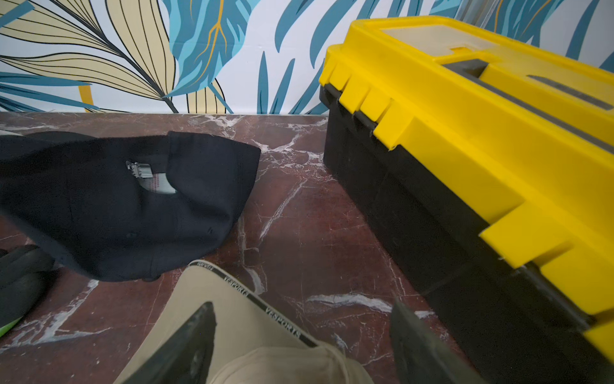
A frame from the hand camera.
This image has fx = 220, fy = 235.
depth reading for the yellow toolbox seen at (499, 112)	12 centimeters
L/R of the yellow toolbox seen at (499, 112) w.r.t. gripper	right
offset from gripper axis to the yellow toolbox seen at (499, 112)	right: 11 centimeters, then up: 7 centimeters
